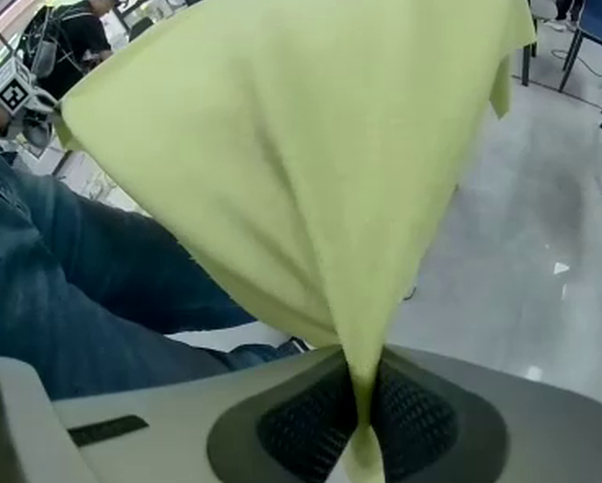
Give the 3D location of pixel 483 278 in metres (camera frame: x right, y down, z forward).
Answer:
(0.783, 0.175, 0.894)

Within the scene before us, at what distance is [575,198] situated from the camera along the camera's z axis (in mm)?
785

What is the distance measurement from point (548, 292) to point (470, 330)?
41.1 centimetres

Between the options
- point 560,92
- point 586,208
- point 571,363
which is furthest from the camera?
point 560,92

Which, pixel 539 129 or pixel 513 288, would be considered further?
pixel 539 129

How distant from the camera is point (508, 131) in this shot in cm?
107.2

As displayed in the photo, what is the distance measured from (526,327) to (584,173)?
97.7cm

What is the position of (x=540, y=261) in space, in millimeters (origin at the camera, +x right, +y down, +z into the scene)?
(1060, 112, 795)

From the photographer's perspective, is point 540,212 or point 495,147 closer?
point 540,212

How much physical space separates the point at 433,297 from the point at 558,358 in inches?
24.63

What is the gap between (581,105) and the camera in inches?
34.65

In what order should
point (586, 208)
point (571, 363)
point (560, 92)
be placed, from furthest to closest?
point (560, 92) → point (586, 208) → point (571, 363)

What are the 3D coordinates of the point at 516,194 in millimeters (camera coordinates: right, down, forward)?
(1072, -229, 943)

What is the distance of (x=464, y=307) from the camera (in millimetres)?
891

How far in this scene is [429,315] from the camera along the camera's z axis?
0.940 m

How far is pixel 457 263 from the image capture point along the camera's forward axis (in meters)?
0.966

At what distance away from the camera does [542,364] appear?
0.661 m

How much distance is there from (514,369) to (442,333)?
346 millimetres

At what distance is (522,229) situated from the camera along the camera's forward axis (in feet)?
2.884

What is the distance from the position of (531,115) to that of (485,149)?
501mm

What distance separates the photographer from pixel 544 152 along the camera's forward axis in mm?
933

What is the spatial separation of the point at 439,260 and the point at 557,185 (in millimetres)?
814

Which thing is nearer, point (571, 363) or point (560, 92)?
point (571, 363)
